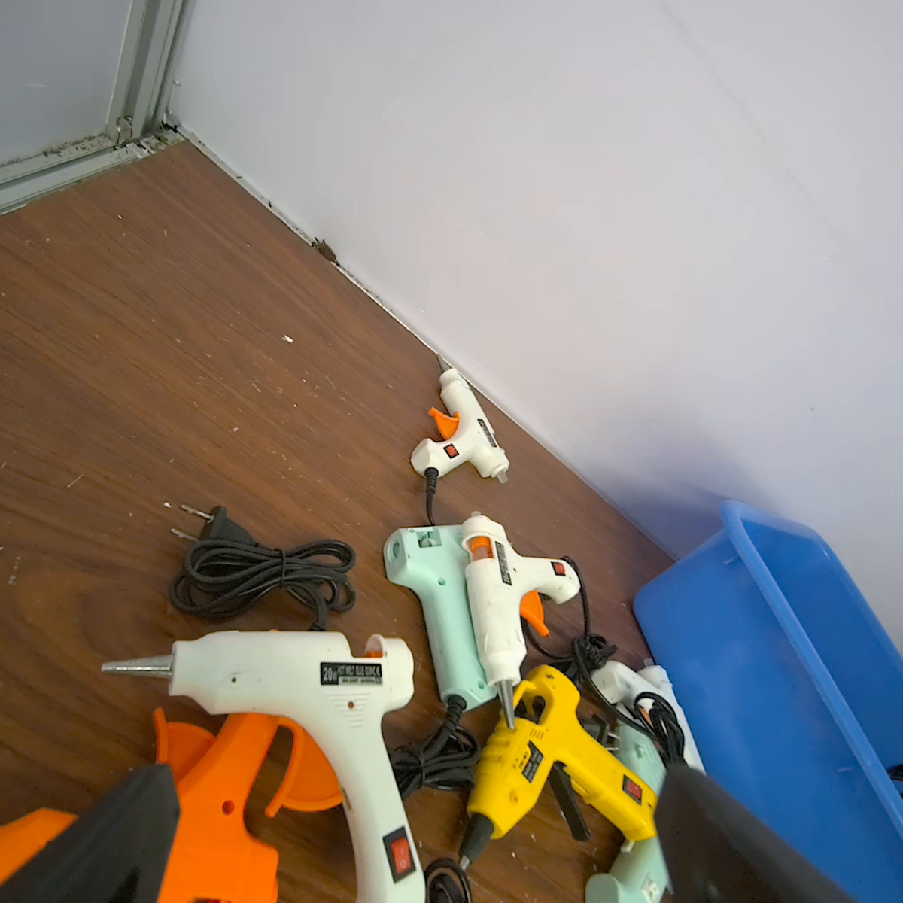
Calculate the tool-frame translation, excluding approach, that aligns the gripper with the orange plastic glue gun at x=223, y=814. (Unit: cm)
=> Shift 7.0cm left and 10.3cm down.
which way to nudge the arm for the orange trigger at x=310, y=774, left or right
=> The answer is left.
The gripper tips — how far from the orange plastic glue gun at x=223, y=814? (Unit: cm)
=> roughly 13.7cm
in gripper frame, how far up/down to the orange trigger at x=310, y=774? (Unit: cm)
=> Shift 10.4cm down.
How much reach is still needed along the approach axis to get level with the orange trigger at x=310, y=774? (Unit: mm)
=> Around 74mm forward.
